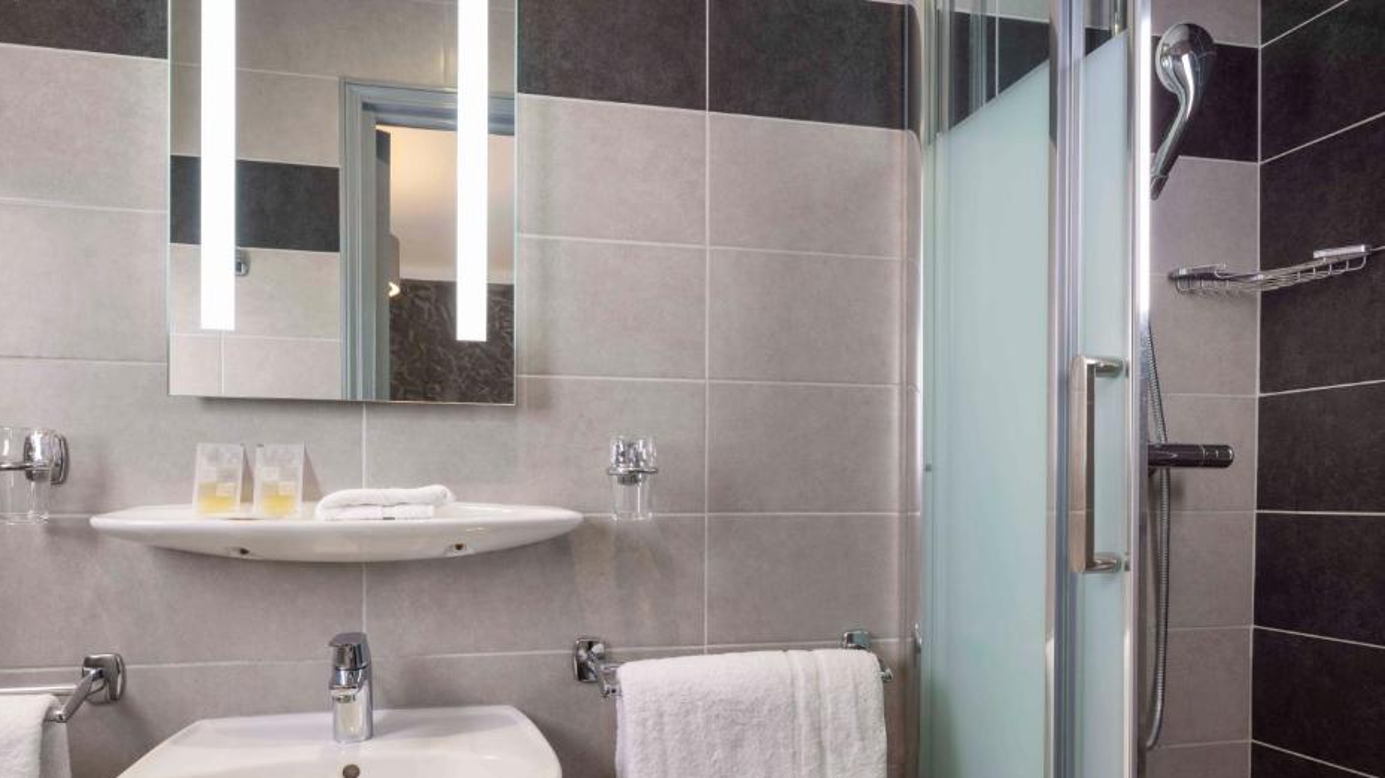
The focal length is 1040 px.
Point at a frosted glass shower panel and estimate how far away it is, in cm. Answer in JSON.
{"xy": [989, 462], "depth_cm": 113.1}
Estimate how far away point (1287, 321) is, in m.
1.478
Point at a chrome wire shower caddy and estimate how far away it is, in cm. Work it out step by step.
Location: (1270, 276)
Endpoints: (1174, 283), (1373, 252)
Size in the image = √((1373 - 1174)² + (283 - 252)²) = 201 px
Physical size ≈ 28.0 cm
Distance from the camera = focal length · physical size / size in the image = 1040 · 28.0 / 201 = 144.9 cm
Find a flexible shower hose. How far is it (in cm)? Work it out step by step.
Location: (1159, 541)
Endpoints: (1150, 327), (1156, 742)
Size in the image = √((1156 - 1150)² + (742 - 327)²) = 415 px
Physical size ≈ 57.9 cm
Distance from the camera = focal length · physical size / size in the image = 1040 · 57.9 / 415 = 145.1 cm
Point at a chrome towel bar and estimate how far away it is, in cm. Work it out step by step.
Location: (609, 669)
Endpoints: (574, 665), (874, 650)
Size in the image = √((874 - 574)² + (665 - 650)²) = 300 px
Physical size ≈ 35.9 cm
Distance from the camera = focal length · physical size / size in the image = 1040 · 35.9 / 300 = 124.5 cm
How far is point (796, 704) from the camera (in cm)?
120.4
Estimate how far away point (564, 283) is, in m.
1.253
